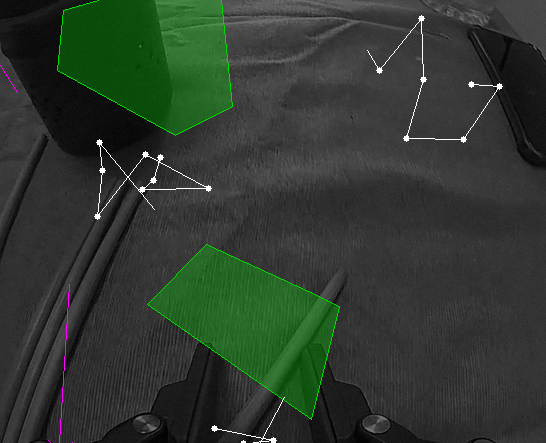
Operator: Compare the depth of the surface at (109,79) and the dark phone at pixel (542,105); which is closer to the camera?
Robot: The surface at (109,79).
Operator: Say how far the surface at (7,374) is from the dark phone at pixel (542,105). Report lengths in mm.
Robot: About 357 mm.
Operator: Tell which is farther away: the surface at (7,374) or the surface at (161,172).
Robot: The surface at (161,172).
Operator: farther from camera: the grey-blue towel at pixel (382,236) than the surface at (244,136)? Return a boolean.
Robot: False
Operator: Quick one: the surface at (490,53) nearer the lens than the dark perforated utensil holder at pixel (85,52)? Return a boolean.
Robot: False
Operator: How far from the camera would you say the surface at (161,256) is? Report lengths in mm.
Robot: About 144 mm.
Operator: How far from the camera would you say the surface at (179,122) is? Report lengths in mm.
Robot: About 185 mm.
